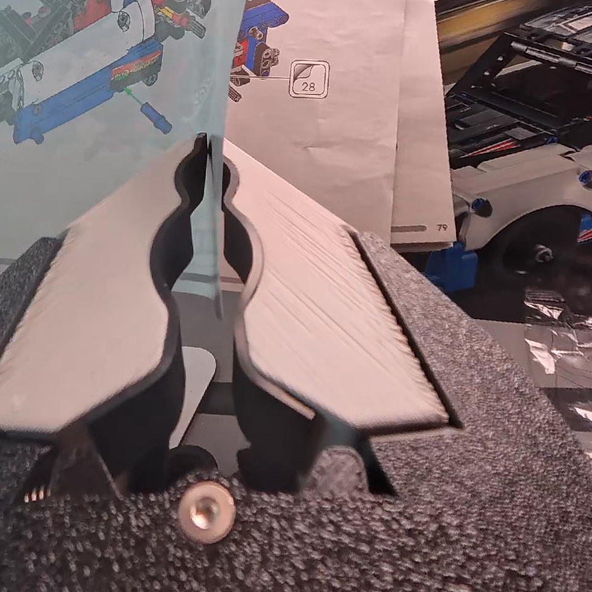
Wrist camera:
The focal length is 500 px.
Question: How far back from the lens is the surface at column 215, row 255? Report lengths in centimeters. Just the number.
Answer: 13.7

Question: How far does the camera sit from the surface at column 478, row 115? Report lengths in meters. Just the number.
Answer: 0.311

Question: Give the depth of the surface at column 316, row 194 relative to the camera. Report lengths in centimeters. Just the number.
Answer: 19.4

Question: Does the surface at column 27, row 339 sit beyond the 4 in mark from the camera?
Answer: no

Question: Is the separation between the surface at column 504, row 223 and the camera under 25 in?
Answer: yes

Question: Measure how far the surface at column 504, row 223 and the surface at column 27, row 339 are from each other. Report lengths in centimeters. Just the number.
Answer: 33.1

